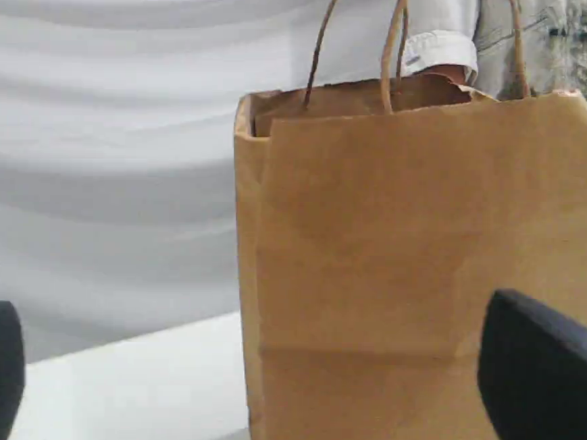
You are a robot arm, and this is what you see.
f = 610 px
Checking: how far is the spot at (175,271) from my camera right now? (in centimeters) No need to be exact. 126
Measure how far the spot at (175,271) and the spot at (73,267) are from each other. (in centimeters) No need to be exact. 21
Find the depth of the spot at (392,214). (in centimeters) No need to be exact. 30
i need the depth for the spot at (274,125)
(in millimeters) 299
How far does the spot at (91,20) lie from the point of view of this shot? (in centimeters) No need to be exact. 107
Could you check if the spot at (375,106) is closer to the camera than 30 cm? no
